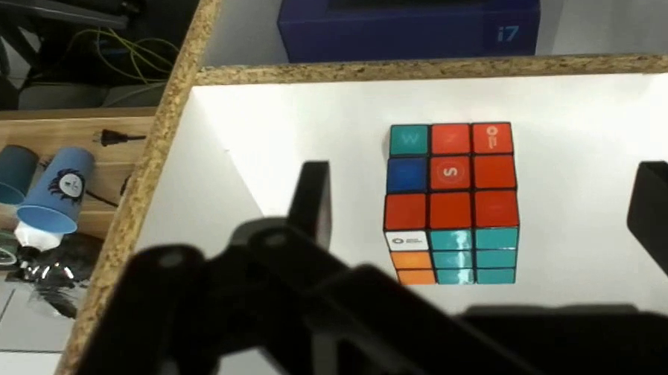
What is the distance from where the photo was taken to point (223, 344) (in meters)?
0.118

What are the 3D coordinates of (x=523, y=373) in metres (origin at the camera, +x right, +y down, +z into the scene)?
(0.024, 0.024, 0.069)

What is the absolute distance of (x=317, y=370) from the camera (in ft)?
0.331

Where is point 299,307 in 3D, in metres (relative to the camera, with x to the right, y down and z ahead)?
(-0.006, 0.021, 0.100)

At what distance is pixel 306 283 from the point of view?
0.097 m

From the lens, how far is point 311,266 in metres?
0.104

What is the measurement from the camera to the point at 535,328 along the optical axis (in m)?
0.088

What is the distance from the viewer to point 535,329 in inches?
3.46

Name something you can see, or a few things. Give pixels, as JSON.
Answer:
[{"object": "cube", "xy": [451, 205]}]

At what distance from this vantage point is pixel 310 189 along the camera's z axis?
0.137 metres

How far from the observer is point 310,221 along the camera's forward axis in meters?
0.125

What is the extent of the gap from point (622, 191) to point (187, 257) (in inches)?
9.44
